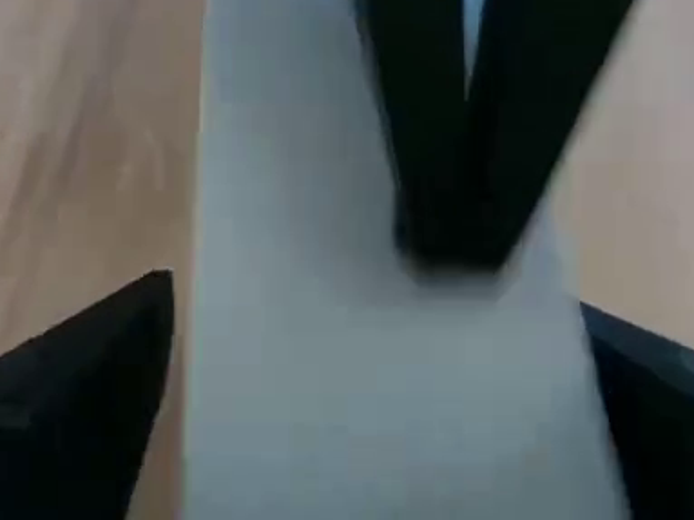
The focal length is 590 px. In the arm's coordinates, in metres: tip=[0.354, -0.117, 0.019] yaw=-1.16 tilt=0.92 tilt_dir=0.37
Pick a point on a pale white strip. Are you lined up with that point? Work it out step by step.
Pale white strip: at (370, 361)
Spot straight below the gripper: (305, 347)
Gap right in the image ≈ 0.001 m
Gap up in the image ≈ -0.019 m
Image right, in the arm's axes = (cos(yaw), sin(yaw)) = (cos(-1.16), sin(-1.16)) = (0.399, -0.917)
Image up, in the arm's axes = (-sin(yaw), cos(yaw)) = (0.917, 0.399)
Move = gap right · image right + gap up · image up = 0.001 · (0.399, -0.917) + (-0.019) · (0.917, 0.399) = (-0.017, -0.008) m
Goal = tip + move = (0.354, -0.117) + (-0.017, -0.008) = (0.337, -0.125) m
Distance to move = √((-0.017)² + (-0.008)²) = 0.019 m
Lined up (within 0.02 m)? 0.019 < 0.02, so yes
